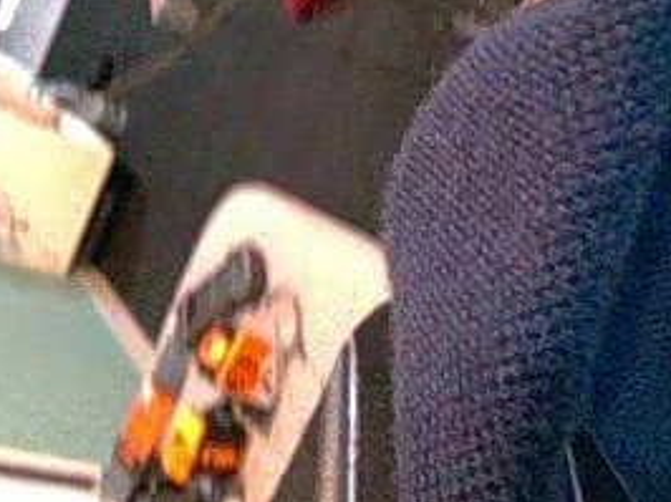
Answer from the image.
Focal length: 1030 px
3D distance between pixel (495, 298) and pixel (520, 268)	0.3 cm
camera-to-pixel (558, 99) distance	6.8 cm
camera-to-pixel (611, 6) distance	6.6 cm
